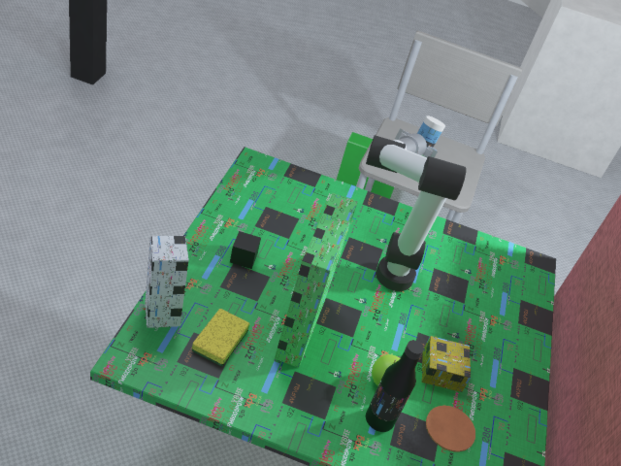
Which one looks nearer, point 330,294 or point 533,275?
point 330,294

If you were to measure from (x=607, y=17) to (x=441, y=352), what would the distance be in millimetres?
2507

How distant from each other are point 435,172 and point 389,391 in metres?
0.423

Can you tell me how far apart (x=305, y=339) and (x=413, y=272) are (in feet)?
1.305

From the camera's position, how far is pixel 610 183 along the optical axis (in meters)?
3.820

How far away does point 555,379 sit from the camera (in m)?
1.716

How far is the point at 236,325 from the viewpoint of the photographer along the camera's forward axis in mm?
1476

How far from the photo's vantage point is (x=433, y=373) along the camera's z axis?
1476 millimetres

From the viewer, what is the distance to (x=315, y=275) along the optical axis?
50.65 inches

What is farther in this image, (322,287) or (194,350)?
(194,350)

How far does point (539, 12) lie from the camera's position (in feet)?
17.259

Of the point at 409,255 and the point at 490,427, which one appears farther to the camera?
the point at 409,255

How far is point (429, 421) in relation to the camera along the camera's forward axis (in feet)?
4.689

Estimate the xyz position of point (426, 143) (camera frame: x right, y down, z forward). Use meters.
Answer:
(0.302, -0.234, 1.875)

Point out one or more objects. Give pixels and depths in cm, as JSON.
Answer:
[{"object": "bottle", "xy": [394, 389], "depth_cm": 130.4}, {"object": "coaster", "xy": [450, 428], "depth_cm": 142.8}]

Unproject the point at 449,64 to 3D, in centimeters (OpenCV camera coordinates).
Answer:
(53.0, -64.1, 274.1)

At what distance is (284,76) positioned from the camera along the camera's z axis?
3.921 m

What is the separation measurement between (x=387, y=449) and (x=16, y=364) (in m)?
1.440
